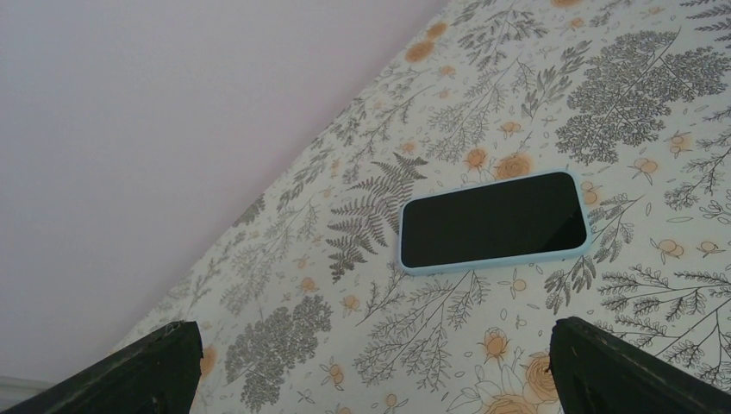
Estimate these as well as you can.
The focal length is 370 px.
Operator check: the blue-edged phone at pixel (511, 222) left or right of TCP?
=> right
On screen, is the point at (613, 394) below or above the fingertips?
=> below
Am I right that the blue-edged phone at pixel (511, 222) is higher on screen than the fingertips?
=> yes
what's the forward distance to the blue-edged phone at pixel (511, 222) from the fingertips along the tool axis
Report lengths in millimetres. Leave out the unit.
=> 195
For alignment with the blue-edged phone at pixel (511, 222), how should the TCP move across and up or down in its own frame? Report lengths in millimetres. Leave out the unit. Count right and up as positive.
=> 111, -66
